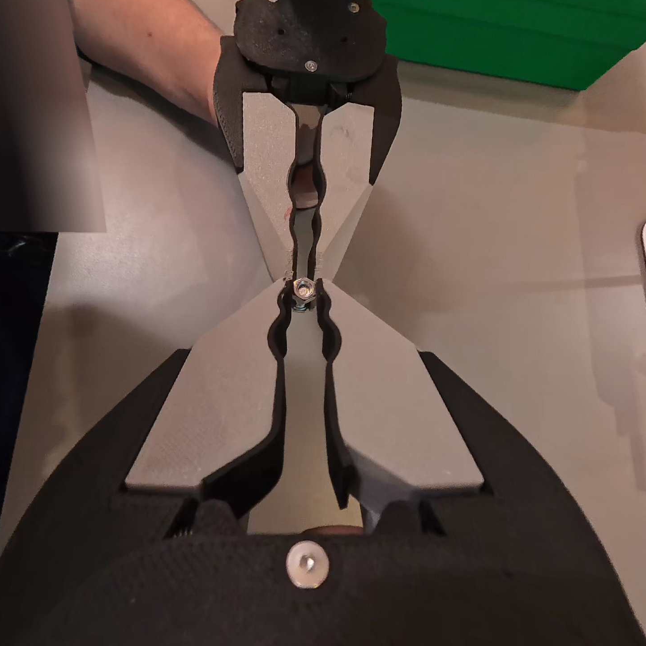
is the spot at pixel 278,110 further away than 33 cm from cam no
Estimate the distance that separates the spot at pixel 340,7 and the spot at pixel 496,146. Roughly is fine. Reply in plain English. Best guess: 24 cm.
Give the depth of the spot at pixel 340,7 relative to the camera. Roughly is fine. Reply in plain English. 18 cm from the camera.
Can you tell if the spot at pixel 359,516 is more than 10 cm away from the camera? yes
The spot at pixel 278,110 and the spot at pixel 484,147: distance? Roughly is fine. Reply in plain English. I'd say 26 cm.
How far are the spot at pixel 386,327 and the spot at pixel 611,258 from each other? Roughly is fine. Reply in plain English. Just about 35 cm.
